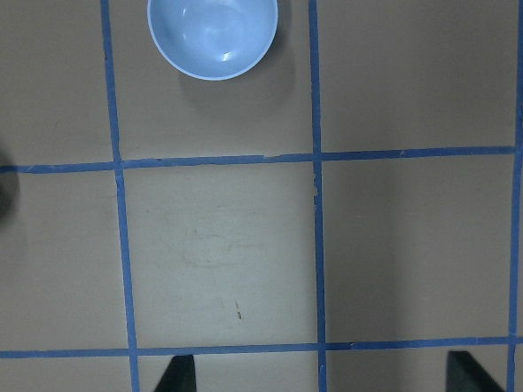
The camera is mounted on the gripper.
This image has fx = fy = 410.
Operator: can u tell if the blue bowl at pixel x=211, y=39 is left or right of gripper
Robot: left
Operator: Would the hand remain short of the blue bowl following a 190 mm forward move along its axis?
Robot: yep
Operator: Which way in the onboard image, up or down, gets the tool pointing at the blue bowl?
Robot: up
